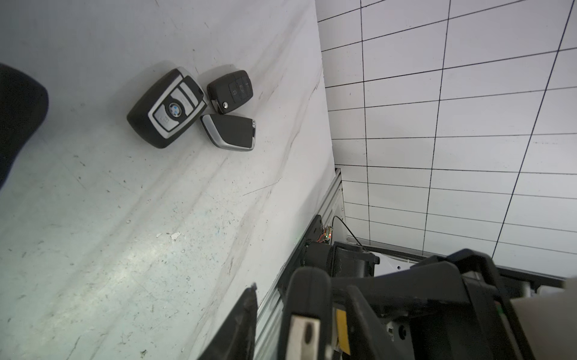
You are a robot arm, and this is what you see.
**Question:** Camera-to-black three-button flip-key fob at <229, 89> range? (in mm) Roughly is fine.
**Answer:** 228 mm

**Question:** Guess how far the BMW fob at <171, 105> is from the lens. (in mm) Roughly is fine.
**Answer:** 171 mm

**Question:** What's the span of the BMW fob at <171, 105> along its longest direction? (in mm) Roughly is fine.
**Answer:** 68 mm

**Question:** In the actual world, the black three-button flip-key fob at <229, 89> is how far from the BMW fob at <171, 105>? (in mm) Roughly is fine.
**Answer:** 74 mm

